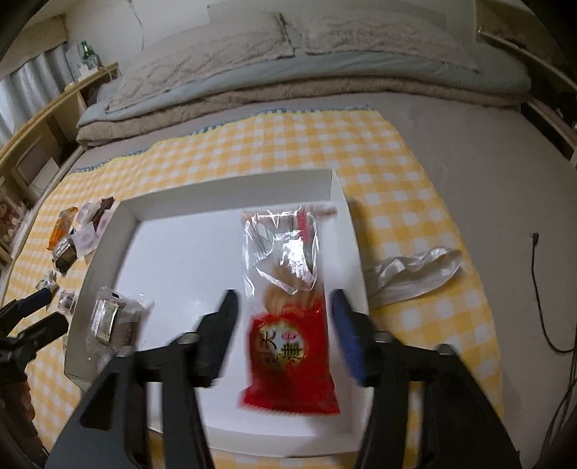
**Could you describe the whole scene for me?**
A white box sits on a yellow and white checked cloth, holding a red and clear packet and a smaller clear plastic package. More small wrapped items and a crumpled silvery strip lie on the cloth around it. Behind are cushions or bedding on a grey surface, and dark gripper fingers reach in from the bottom of the view.

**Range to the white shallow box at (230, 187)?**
~276 mm

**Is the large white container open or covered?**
It is open at the top, with its inside in plain view.

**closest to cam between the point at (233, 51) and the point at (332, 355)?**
the point at (332, 355)

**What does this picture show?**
It shows a robot gripper's view of a white box with packaged items in it, set on a checked cloth in front of some cushions or bedding.

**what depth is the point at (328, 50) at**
~509 mm

